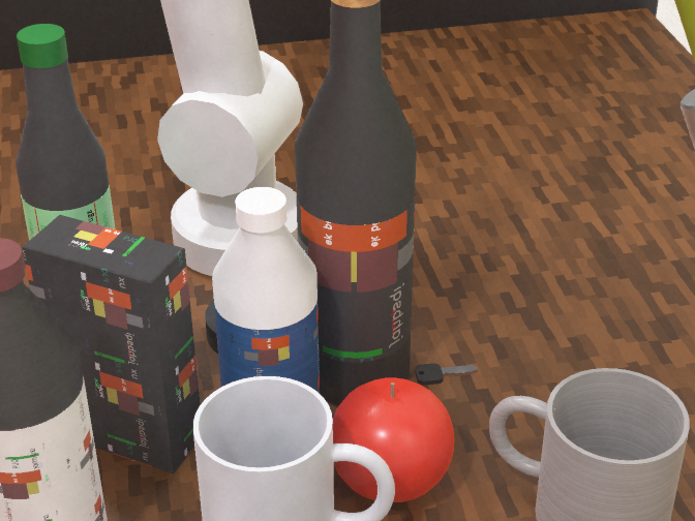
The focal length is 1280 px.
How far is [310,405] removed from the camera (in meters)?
0.75

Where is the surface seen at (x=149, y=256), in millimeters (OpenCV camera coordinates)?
(-116, -2, 754)

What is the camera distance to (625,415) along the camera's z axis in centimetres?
79.1

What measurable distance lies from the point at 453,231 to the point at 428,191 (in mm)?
62

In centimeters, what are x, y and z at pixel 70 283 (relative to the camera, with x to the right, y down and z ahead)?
(-16.5, 1.4, 76.4)

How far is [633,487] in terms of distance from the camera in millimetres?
720

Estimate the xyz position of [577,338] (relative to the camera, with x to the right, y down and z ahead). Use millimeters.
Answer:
(168, 57, 933)

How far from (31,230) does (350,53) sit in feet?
0.92

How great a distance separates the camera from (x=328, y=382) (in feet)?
2.85

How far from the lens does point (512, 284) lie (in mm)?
987

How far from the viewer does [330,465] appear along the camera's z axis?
0.73m

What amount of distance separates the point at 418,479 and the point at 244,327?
139 millimetres

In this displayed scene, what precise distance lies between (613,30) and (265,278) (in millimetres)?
723

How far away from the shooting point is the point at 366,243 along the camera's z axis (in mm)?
795

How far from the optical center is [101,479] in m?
0.82

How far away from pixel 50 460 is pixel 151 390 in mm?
108

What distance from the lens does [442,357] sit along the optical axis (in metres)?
0.92

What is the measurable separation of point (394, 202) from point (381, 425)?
13.7cm
